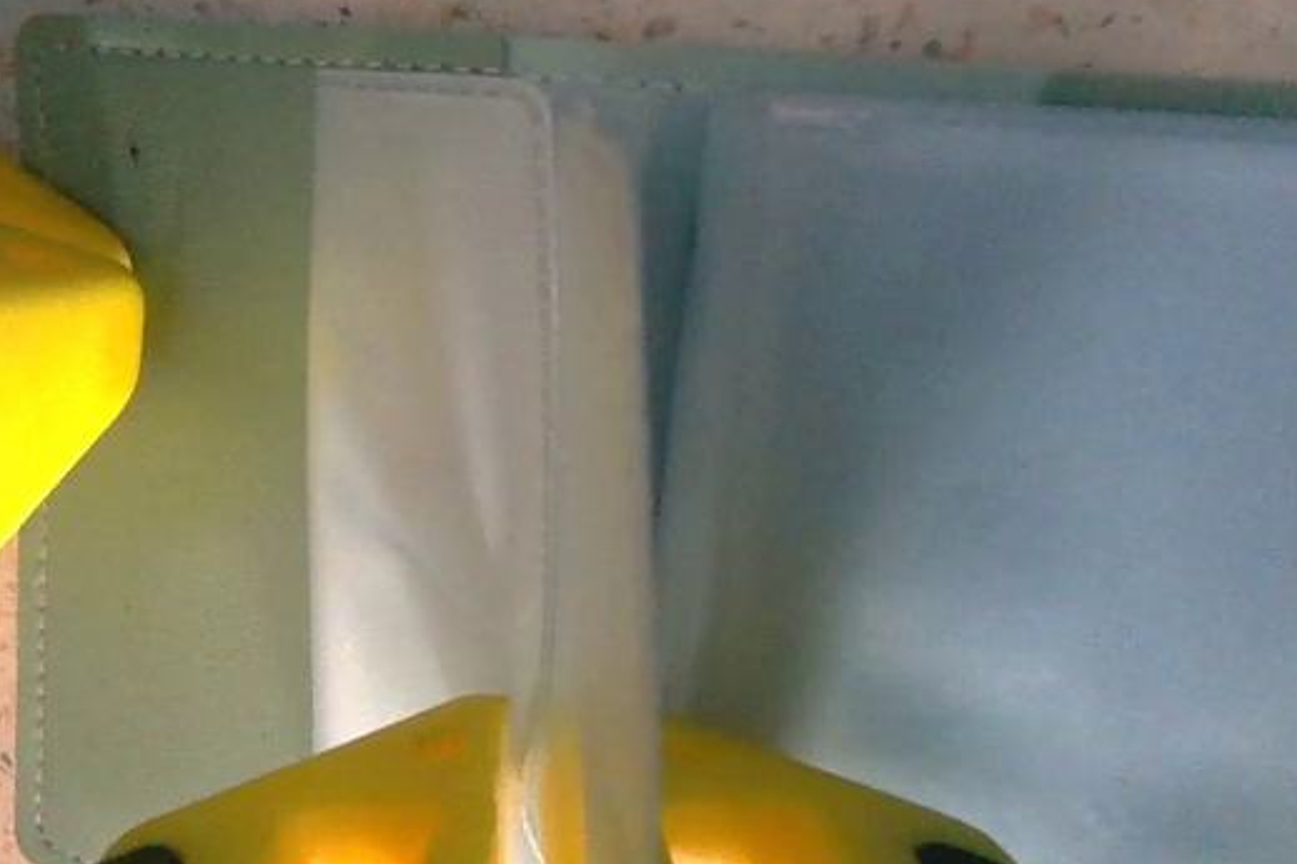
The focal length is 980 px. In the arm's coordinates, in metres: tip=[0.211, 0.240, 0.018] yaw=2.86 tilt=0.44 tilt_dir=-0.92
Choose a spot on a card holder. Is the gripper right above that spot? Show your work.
Card holder: at (181, 522)
Spot straight below the gripper: (544, 733)
Offset right in the image ~ -0.048 m
Offset up in the image ~ 0.013 m
Image right, in the arm's axes = (cos(yaw), sin(yaw)) = (cos(2.86), sin(2.86)) = (-0.961, 0.278)
Image up, in the arm's axes = (-sin(yaw), cos(yaw)) = (-0.278, -0.961)
Move = offset right * image right + offset up * image up = -0.048 * (-0.961, 0.278) + 0.013 * (-0.278, -0.961) = (0.043, -0.026) m
Goal = tip + move = (0.211, 0.240) + (0.043, -0.026) = (0.254, 0.214) m
Length of the move = sqrt(0.043**2 + (-0.026)**2) = 0.050 m
Lined up (within 0.02 m)? 0.050 >= 0.02, so no
